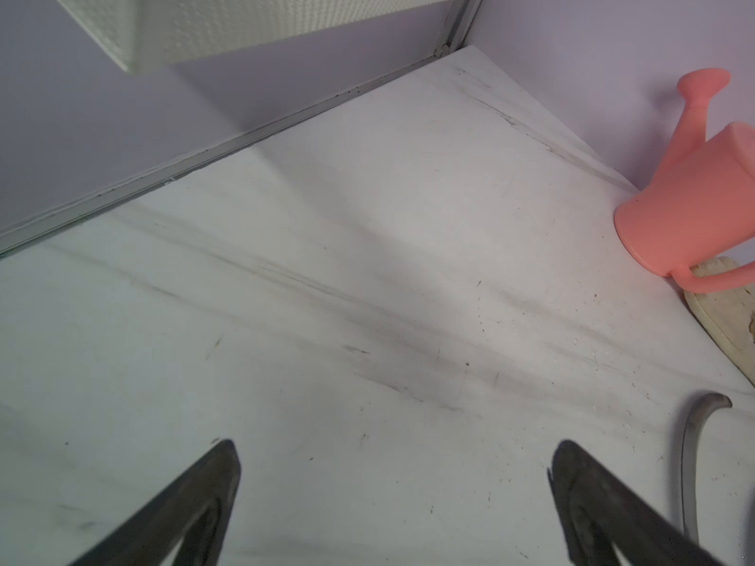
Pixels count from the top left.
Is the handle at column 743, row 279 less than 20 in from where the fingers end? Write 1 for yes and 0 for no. 1
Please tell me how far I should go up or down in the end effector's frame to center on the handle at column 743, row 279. 1.7 in down
